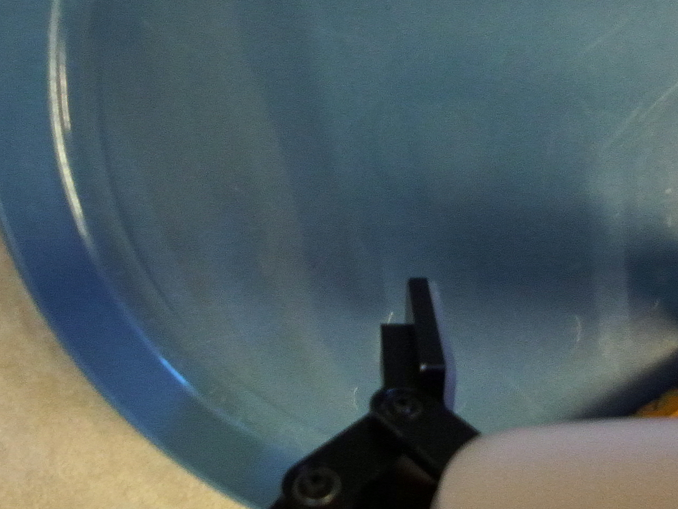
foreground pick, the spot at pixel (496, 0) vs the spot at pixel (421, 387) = spot at pixel (421, 387)
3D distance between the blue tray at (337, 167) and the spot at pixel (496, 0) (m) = 0.059
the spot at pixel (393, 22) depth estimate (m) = 0.148
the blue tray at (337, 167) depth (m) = 0.161
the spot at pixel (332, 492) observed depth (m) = 0.092
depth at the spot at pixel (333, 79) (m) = 0.155
